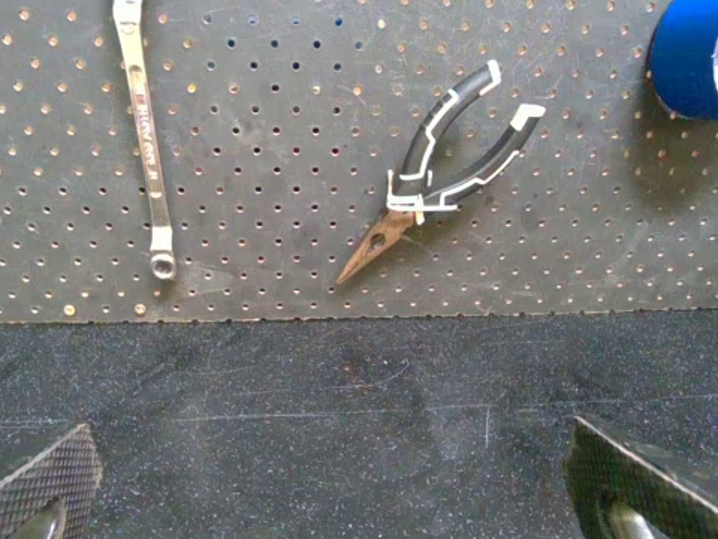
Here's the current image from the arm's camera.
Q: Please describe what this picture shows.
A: A metal wrench, a pair of needle-nose pliers with black and white handles, and a partly visible blue object are on a grey perforated surface beside a dark speckled one, with two textured gripper fingers at the lower corners.
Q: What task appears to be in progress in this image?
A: Possibly picking up or arranging hand tools.
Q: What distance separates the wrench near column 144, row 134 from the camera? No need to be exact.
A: Along the camera's viewing axis, the wrench near column 144, row 134 is 28 cm out.
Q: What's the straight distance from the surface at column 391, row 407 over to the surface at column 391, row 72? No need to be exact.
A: The real-world distance between the surface at column 391, row 407 and the surface at column 391, row 72 is approximately 21 cm.
